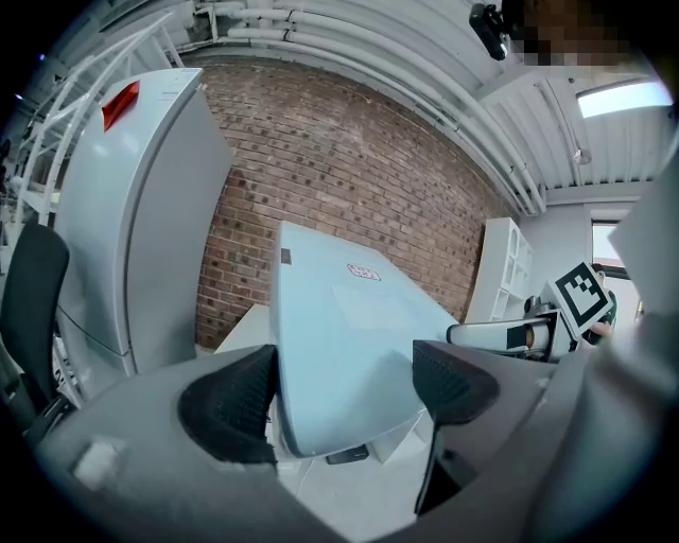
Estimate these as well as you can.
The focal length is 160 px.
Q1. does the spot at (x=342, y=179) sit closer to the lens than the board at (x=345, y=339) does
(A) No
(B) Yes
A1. (A)

